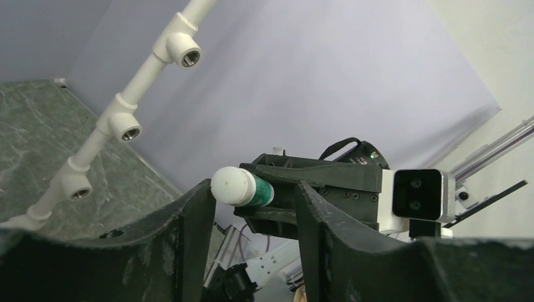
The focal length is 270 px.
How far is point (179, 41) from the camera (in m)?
0.35
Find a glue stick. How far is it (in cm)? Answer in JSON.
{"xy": [240, 189], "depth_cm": 12.2}
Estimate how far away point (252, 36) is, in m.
0.74
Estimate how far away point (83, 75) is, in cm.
83.9
